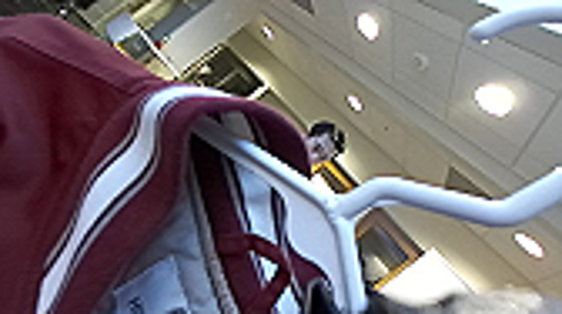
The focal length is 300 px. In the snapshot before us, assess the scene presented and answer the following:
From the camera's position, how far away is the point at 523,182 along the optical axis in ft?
7.227
